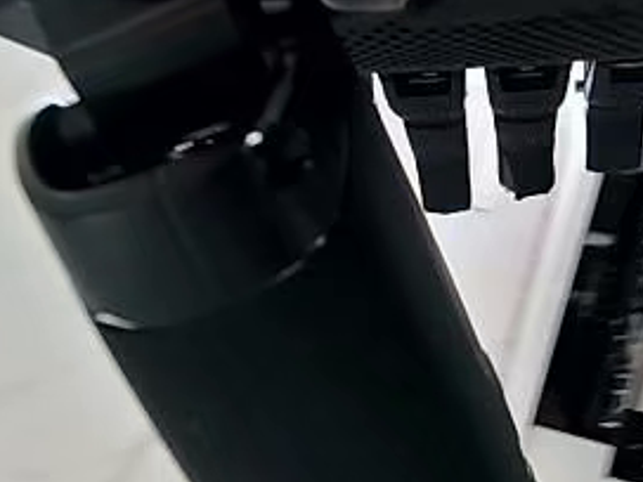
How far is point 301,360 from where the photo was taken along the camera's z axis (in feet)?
0.218

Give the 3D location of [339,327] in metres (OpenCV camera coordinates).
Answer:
(0.002, 0.008, 0.066)

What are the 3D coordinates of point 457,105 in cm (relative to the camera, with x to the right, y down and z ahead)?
(2.7, -2.7, 13.8)

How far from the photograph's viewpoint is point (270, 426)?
6.9 centimetres

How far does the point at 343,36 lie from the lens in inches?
2.86

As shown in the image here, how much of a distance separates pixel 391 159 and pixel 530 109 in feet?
0.283

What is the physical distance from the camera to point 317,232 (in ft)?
0.206

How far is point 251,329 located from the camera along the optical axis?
6.5 centimetres

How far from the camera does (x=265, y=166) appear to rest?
6.0 cm

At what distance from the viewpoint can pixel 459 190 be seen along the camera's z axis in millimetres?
170

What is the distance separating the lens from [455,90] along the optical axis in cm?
13.2

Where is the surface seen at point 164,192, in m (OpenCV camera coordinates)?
(-0.012, -0.004, 0.059)

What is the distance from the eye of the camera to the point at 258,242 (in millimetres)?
62
